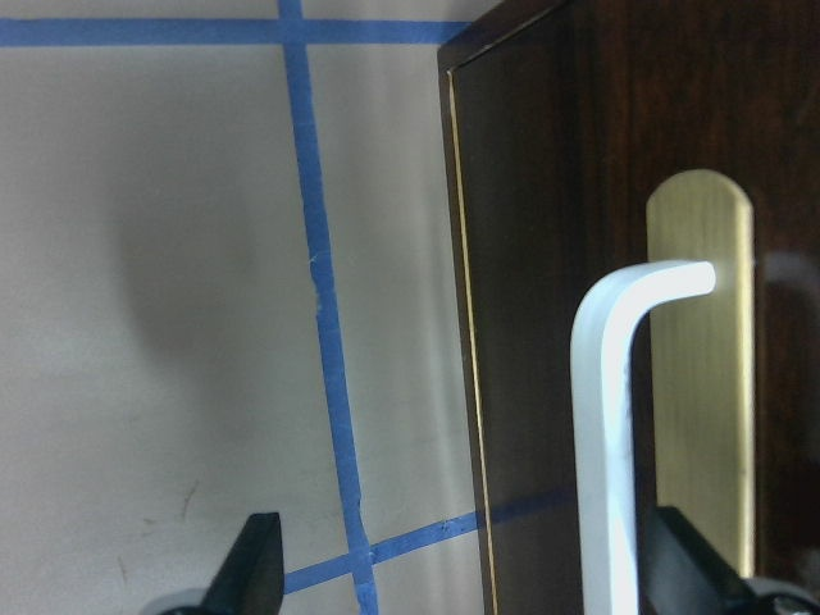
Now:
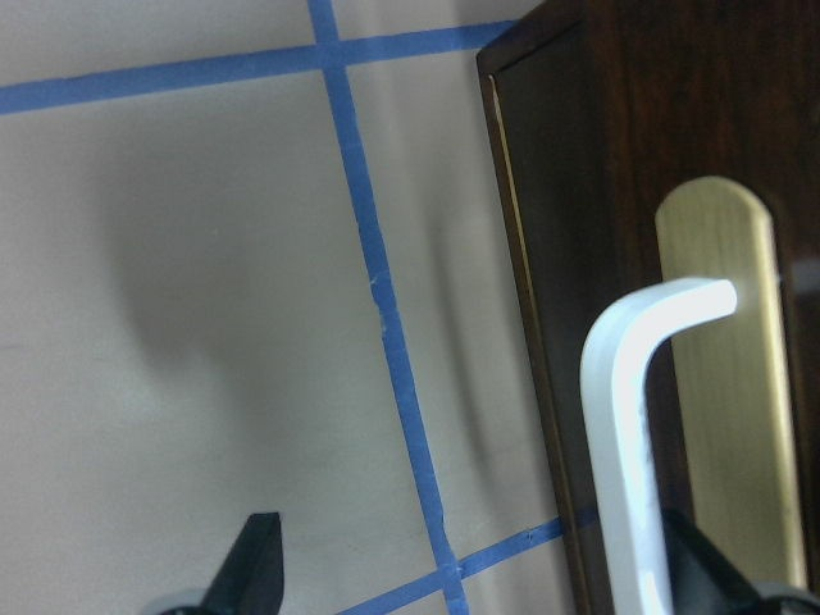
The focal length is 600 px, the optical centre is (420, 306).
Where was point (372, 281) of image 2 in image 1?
[311, 258]
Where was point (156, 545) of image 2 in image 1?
[63, 501]
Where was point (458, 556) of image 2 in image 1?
[371, 541]
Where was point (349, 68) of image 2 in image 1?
[309, 47]
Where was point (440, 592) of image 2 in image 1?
[349, 575]
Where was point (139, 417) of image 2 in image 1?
[57, 369]
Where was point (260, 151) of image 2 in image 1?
[211, 117]
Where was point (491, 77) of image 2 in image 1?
[449, 73]
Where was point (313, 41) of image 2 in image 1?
[276, 16]
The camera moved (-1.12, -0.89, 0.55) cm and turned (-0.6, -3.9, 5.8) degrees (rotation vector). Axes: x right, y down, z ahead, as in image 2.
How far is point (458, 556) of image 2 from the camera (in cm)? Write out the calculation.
In image 1: (371, 541)
Lens distortion: small
With the camera's turn undone = (371, 541) rotated by (0.6, 3.9, -5.8) degrees = (436, 535)
Disparity in x = 436 - 458 = -22 px
Pixels from centre = 436 - 420 = 16 px
Depth = (focal length * move right - pixels from centre * move ahead) / disparity = (600 * (-1.12) - 16 * 0.55) / (-22) = (-672 - 8.8) / (-22) = -680.8 / (-22) = 30.9 cm
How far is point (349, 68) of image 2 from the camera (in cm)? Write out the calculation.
In image 1: (309, 47)
Lens distortion: small
With the camera's turn undone = (309, 47) rotated by (0.6, 3.9, -5.8) degrees = (325, 53)
Disparity in x = 325 - 349 = -24 px
Pixels from centre = 325 - 420 = -95 px
Depth = (focal length * move right - pixels from centre * move ahead) / disparity = (600 * (-1.12) - (-95) * 0.55) / (-24) = (-672 - (-52.25)) / (-24) = -619.75 / (-24) = 25.8 cm
